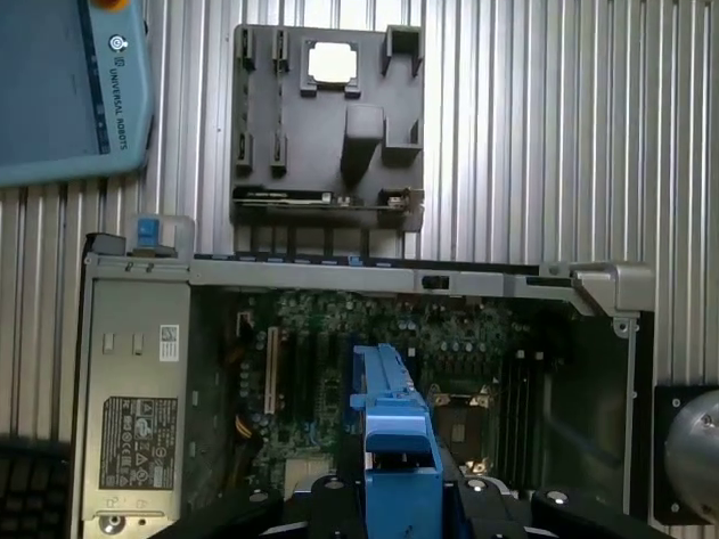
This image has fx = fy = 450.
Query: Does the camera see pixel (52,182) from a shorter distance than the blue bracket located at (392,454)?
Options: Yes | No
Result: No
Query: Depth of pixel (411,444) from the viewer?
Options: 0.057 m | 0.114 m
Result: 0.114 m
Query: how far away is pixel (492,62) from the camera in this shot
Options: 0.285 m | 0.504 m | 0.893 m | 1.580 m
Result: 0.504 m
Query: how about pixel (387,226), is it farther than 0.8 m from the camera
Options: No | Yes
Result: No
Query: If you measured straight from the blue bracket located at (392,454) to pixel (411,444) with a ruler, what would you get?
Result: 0.005 m
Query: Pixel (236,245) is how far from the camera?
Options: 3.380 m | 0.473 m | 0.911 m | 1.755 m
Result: 0.473 m
